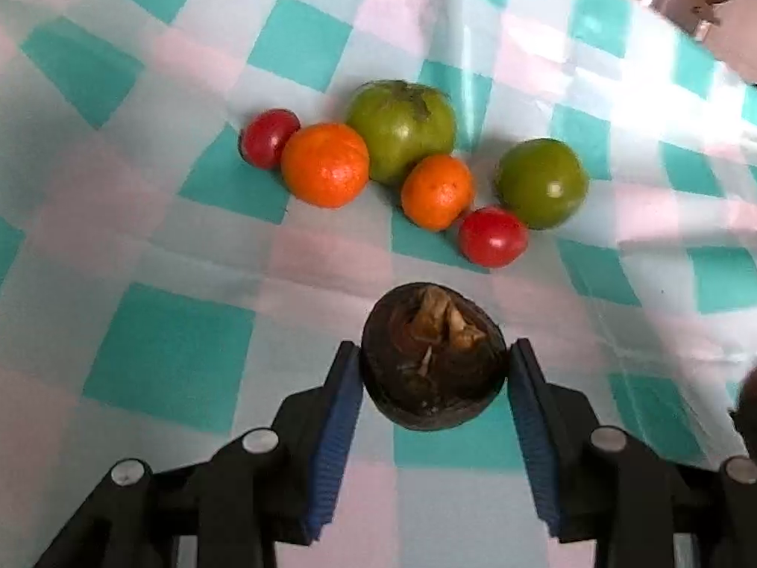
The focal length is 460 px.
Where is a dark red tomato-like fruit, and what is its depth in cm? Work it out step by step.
Pixel: (491, 236)
Endpoints: (468, 214), (514, 260)
Apparent size = sqrt((514 - 468)^2 + (260 - 214)^2) = 65 px
Real size ≈ 3.4 cm
Depth = focal length * real size / apparent size = 460 * 3.4 / 65 = 24.1 cm
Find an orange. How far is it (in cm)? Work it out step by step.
Pixel: (325, 159)
Endpoints: (280, 165), (368, 165)
Apparent size = 368 - 280 = 88 px
Real size ≈ 4.4 cm
Depth = focal length * real size / apparent size = 460 * 4.4 / 88 = 23.0 cm
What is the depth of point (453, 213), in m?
0.241
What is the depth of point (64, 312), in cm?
13.2
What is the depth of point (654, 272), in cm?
30.9
